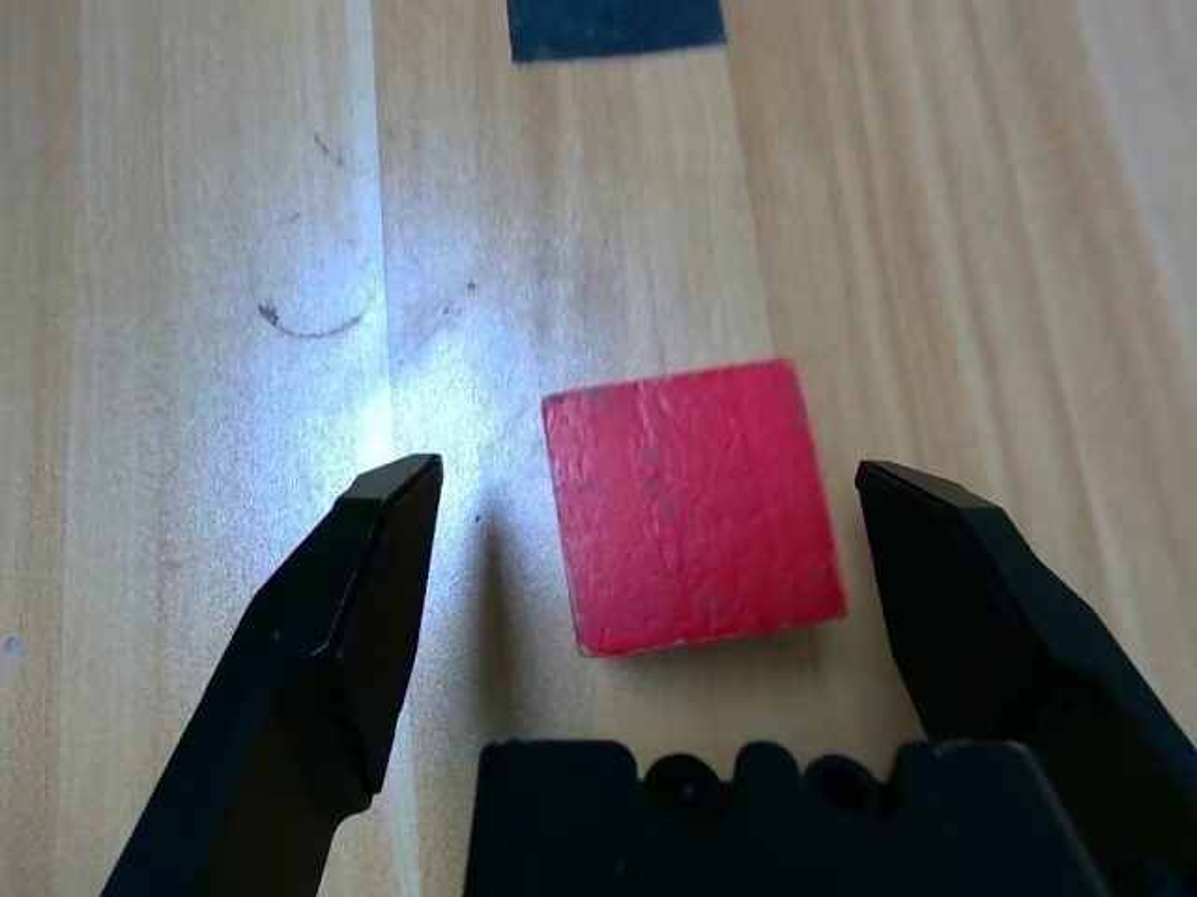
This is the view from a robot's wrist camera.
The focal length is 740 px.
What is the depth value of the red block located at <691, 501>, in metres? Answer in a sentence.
The distance from the camera to the red block located at <691, 501> is 0.107 metres.
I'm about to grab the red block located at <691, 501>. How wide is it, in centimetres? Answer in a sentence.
A gripper closing on the red block located at <691, 501> needs an opening of about 3.9 centimetres.
